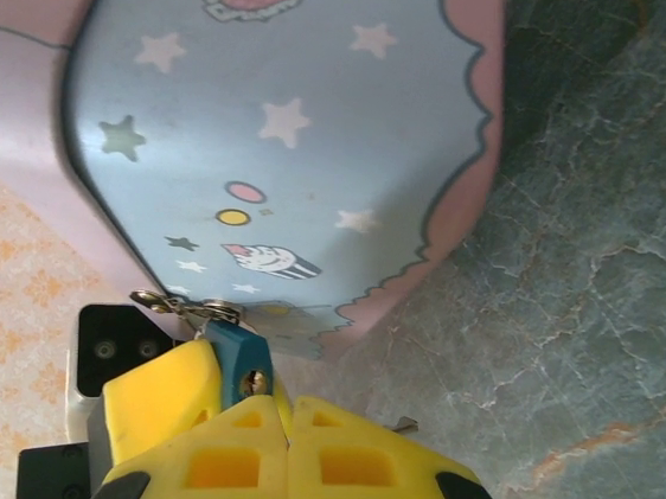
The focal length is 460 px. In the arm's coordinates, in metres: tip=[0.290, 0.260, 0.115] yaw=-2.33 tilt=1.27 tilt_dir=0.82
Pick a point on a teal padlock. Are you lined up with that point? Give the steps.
Teal padlock: pixel (243, 357)
Spot straight below the gripper: (658, 329)
Gap right in the picture ~ -0.023 m
Gap up in the picture ~ -0.002 m
Picture right, in the arm's axes = (cos(yaw), sin(yaw)) = (cos(-2.33), sin(-2.33)) = (-0.688, -0.725)
Picture up, in the arm's axes = (-sin(yaw), cos(yaw)) = (0.725, -0.688)
Move = gap right * picture right + gap up * picture up = -0.023 * (-0.688, -0.725) + (-0.002) * (0.725, -0.688) = (0.014, 0.018) m
Target = tip + move = (0.290, 0.260) + (0.014, 0.018) = (0.304, 0.278) m
Length of the move = sqrt(0.014**2 + 0.018**2) = 0.023 m
Lined up (within 0.02 m)? 0.023 >= 0.02, so no
